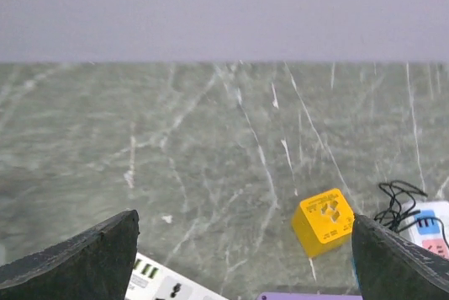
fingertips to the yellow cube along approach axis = 162 millimeters
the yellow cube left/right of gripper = Right
